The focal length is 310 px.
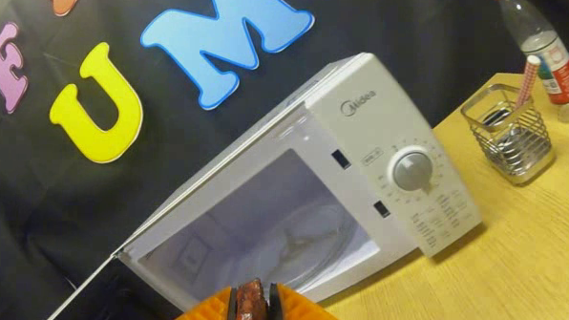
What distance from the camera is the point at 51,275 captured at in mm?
772

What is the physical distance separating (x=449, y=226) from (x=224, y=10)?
68.2cm

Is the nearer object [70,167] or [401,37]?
[401,37]

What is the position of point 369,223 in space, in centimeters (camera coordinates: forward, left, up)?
(30.4, -8.8, -7.2)

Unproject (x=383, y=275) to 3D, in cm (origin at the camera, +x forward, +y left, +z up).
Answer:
(35.1, -12.5, -16.2)

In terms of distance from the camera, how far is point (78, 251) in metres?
0.809

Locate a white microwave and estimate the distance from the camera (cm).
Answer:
[389, 161], 26.2 cm

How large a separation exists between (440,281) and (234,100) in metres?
0.592

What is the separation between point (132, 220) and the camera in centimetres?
78.7

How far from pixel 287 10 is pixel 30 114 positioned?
2.811 feet

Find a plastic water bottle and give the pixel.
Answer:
[541, 47]

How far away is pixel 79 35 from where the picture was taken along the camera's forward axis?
0.696 meters

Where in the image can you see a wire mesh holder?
(511, 137)

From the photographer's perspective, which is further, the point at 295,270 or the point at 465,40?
the point at 465,40

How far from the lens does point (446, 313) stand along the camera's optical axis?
23.7 cm

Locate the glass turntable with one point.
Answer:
(317, 244)

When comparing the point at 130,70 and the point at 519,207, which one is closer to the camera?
the point at 519,207

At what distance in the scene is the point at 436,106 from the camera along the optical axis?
0.649 meters

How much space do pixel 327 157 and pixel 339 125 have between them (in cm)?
4.0

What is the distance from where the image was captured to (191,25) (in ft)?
2.195

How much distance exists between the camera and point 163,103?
2.348ft
